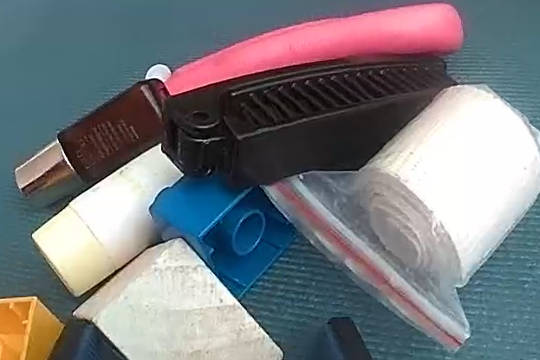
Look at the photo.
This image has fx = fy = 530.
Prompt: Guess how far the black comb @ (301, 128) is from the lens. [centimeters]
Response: 11.9

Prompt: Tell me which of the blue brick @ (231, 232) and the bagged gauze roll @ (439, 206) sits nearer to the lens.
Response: bagged gauze roll

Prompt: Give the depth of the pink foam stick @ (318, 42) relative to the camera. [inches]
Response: 6.4

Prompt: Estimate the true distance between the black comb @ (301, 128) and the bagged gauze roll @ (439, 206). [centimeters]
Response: 3.6

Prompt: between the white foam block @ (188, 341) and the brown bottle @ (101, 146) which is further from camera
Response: brown bottle

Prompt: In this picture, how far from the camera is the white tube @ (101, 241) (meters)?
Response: 0.145

